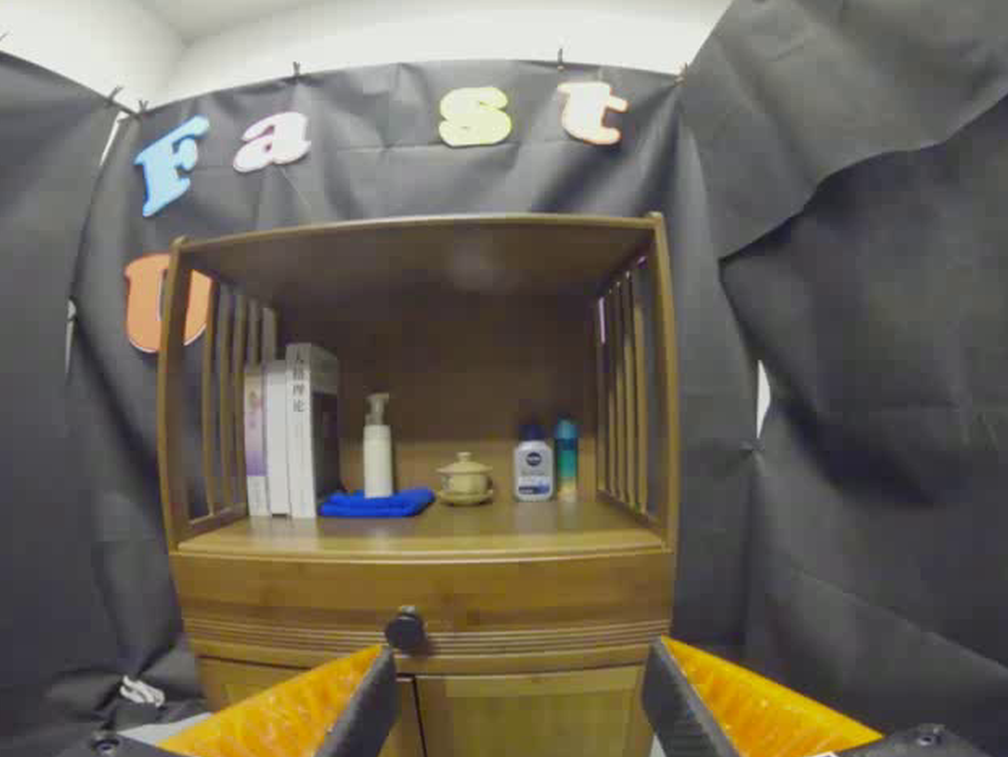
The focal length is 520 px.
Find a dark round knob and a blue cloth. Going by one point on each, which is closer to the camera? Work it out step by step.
Dark round knob: pixel (409, 629), depth ≈ 46.6 cm
Blue cloth: pixel (344, 504), depth ≈ 70.5 cm
Depths: 46.6 < 70.5
Closer: dark round knob
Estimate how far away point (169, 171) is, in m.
1.02
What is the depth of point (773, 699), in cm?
9.9
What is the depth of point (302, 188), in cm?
109.1
